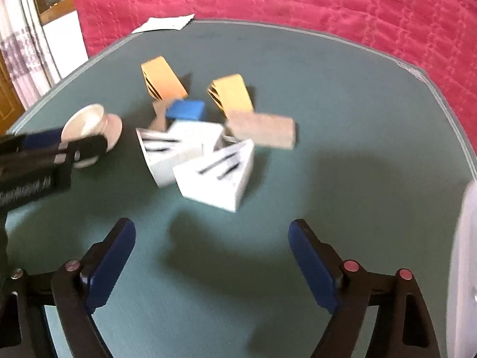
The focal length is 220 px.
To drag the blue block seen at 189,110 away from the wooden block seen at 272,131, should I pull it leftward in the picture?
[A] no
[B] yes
B
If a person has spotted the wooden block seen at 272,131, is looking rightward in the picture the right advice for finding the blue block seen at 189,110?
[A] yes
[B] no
B
